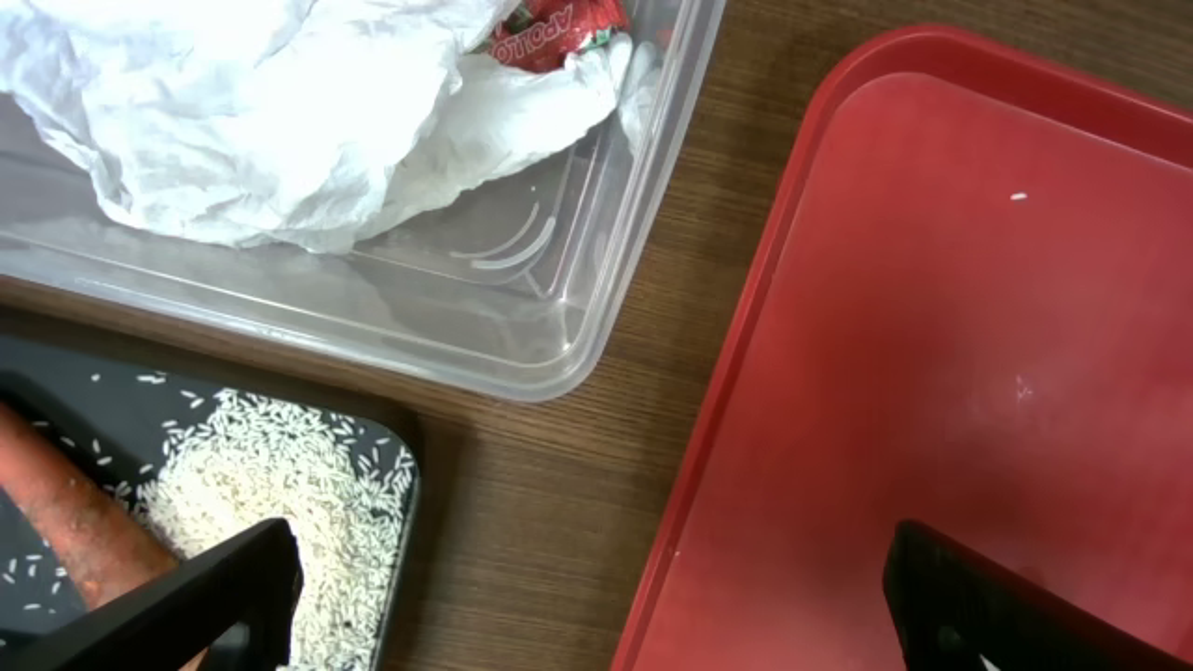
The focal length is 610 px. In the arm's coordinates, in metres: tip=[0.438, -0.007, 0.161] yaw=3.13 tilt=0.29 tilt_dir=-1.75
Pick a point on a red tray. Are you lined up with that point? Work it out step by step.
Red tray: at (951, 390)
Where the gripper would land: (576, 348)
Error right in the picture ≈ 0.169 m
Error up in the picture ≈ -0.020 m
Picture right, in the arm's axes = (cos(yaw), sin(yaw)) = (cos(3.13), sin(3.13)) = (-1.000, 0.012)
Picture up, in the arm's axes = (-sin(yaw), cos(yaw)) = (-0.012, -1.000)
Move = error right × picture right + error up × picture up = 0.169 × (-1.000, 0.012) + (-0.020) × (-0.012, -1.000) = (-0.169, 0.022) m
Goal = tip + move = (0.438, -0.007) + (-0.169, 0.022) = (0.269, 0.015) m
Distance to move = √((-0.169)² + 0.022²) = 0.170 m
Lined up (within 0.02 m)? 0.170 ≥ 0.02, so no
